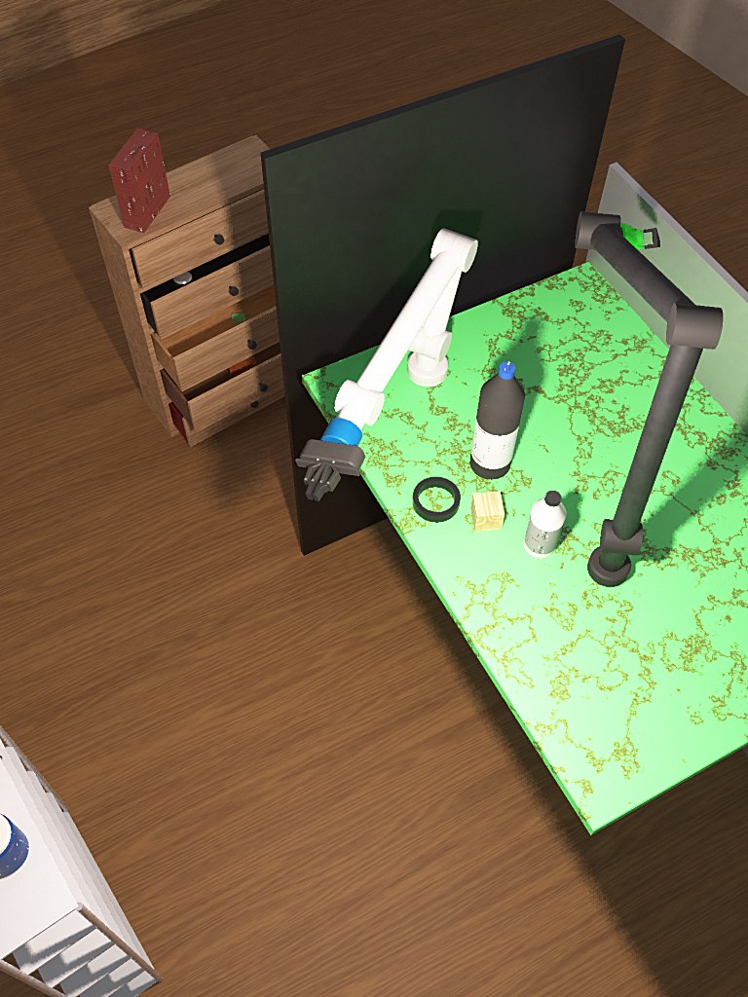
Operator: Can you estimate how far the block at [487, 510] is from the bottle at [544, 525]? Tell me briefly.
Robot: Roughly 0.14 meters in a straight line.
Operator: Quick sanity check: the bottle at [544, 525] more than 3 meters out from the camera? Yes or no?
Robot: No.
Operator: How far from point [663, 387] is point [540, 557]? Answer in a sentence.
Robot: I get 0.54 meters.
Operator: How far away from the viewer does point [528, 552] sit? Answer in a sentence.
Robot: It's 2.05 meters away.
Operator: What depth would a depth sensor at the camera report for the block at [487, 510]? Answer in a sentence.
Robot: I'd estimate 2.04 meters.
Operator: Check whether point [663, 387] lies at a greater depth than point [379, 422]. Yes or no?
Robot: No.
